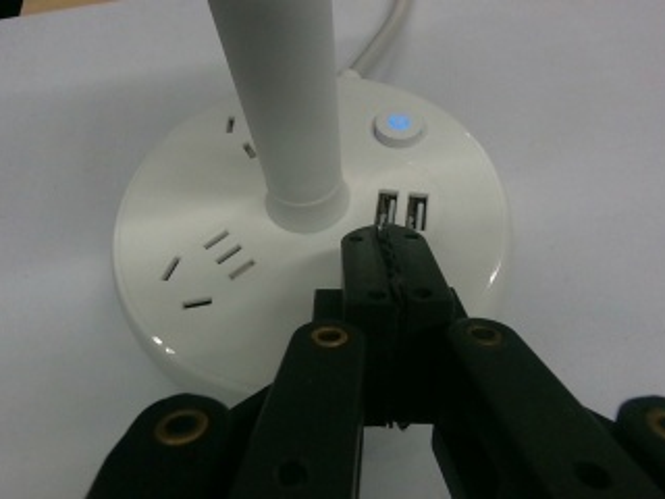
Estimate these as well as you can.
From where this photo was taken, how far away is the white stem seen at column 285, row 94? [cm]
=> 9.3 centimetres.
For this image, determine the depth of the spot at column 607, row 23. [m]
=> 0.215 metres.
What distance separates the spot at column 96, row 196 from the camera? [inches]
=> 7.1 inches.
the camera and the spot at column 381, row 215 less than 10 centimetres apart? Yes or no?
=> No.
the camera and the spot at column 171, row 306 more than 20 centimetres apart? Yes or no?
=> No.
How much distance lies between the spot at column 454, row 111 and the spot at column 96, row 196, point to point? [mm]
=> 150 millimetres.
